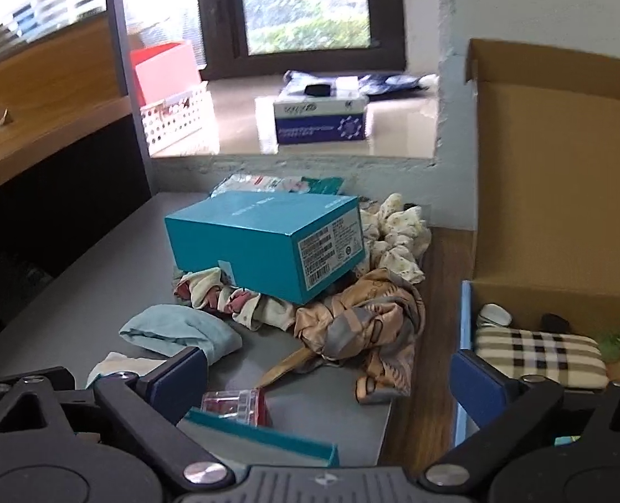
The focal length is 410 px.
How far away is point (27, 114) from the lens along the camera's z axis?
0.60 meters

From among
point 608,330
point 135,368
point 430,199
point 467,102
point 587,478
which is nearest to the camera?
point 587,478

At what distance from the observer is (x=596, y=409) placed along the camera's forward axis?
0.07m

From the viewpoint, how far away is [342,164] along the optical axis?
1.723 feet

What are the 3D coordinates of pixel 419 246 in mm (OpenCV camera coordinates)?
(101, -5, 377)

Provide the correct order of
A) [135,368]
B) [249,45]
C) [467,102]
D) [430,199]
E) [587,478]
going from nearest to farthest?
[587,478]
[135,368]
[467,102]
[430,199]
[249,45]

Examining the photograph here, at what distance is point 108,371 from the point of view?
0.853 ft

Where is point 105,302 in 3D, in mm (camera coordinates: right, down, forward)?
(-210, 52, 385)

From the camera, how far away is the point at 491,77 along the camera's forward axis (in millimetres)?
389

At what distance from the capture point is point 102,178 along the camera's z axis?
509 millimetres

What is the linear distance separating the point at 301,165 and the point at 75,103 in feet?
1.25

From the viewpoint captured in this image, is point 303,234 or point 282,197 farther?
point 282,197

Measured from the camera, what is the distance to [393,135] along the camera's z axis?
57.6 centimetres

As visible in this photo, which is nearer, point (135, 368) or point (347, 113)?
point (135, 368)

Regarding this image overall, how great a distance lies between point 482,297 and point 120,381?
0.30 meters

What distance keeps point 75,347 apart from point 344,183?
14.83 inches

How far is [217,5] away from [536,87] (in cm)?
129.5

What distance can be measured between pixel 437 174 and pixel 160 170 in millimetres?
412

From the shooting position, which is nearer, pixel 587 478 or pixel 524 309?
pixel 587 478

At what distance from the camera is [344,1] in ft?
3.87

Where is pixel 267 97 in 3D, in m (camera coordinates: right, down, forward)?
(-0.103, -0.364, 0.931)

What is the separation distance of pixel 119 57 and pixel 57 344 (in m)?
0.39

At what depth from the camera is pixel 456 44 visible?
397 millimetres
